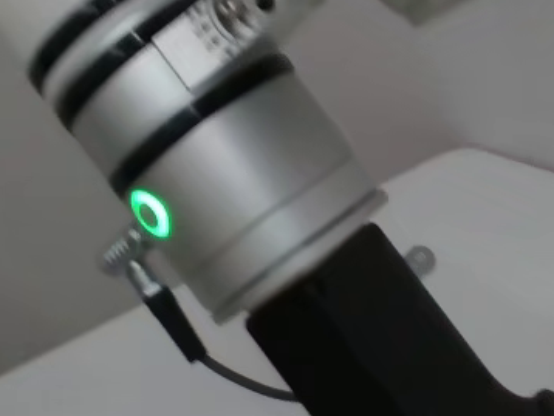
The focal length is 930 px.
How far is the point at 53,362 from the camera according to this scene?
0.699 metres

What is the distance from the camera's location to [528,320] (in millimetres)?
555

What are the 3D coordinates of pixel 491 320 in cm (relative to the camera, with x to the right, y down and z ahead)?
(12.9, 6.8, 56.8)

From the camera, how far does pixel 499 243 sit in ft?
2.127

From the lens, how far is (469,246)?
0.659 meters

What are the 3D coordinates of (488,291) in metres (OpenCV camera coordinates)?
(0.134, 0.053, 0.600)

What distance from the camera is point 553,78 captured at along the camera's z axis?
0.661 meters

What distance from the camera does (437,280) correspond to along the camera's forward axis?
63.1 cm

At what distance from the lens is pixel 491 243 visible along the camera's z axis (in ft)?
2.138

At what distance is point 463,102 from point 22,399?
0.419m

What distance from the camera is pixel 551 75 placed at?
0.662 meters

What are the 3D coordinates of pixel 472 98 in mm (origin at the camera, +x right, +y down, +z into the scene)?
(157, -88, 764)

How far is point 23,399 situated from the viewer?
66.1 centimetres
